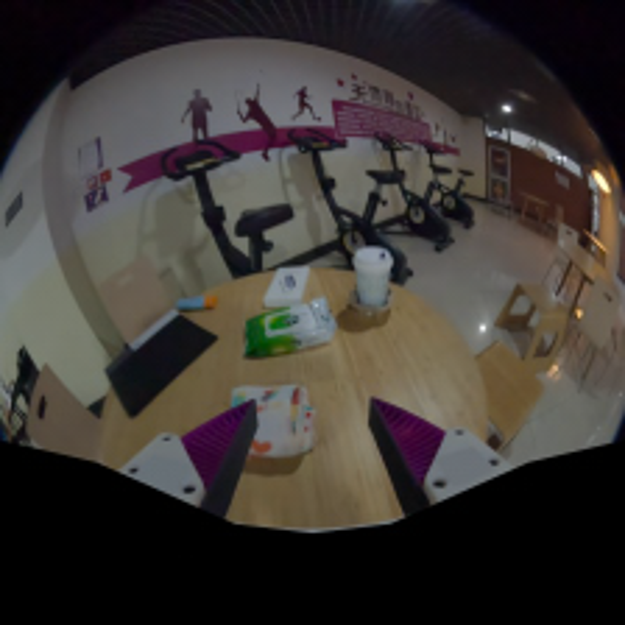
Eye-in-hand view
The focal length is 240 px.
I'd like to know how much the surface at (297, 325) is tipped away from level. 5°
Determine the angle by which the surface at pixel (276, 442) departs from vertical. 64°
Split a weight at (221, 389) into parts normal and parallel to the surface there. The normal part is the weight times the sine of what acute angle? 90°
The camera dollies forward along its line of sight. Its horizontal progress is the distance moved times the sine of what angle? 53°
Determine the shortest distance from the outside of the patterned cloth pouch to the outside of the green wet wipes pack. 10.8 cm
